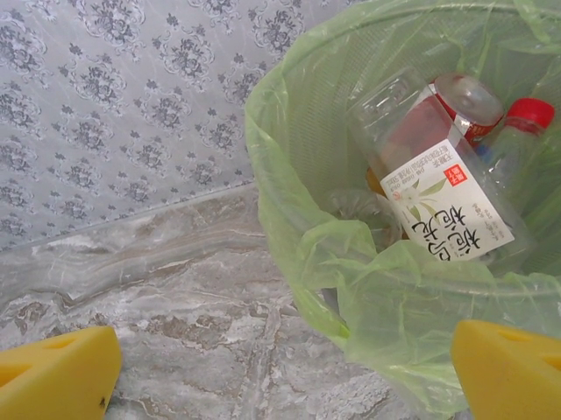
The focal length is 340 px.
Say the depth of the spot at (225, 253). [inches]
20.3
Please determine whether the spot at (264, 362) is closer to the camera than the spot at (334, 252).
no
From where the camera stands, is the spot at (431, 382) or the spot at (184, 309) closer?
spot at (431, 382)
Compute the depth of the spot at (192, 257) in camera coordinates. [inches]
20.6
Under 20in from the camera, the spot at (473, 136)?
yes
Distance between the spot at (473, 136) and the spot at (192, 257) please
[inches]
15.9
